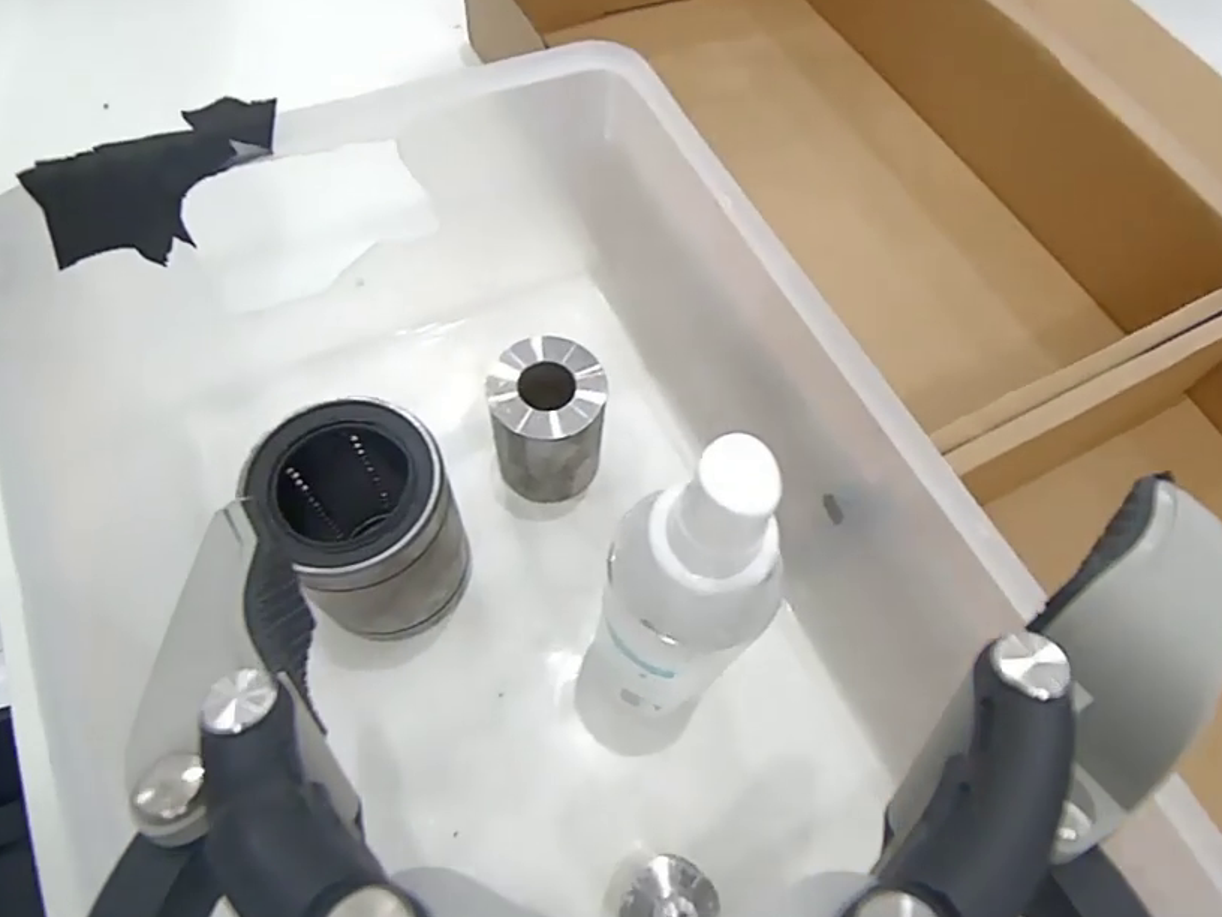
The actual length of the sleeve is close to two inches.
Straight-line distance, the bottle at column 683, row 609 to the sleeve at column 542, row 415: four inches.
The range from the camera to the bottle is five inches.
The sleeve appears at a camera distance of nine inches.
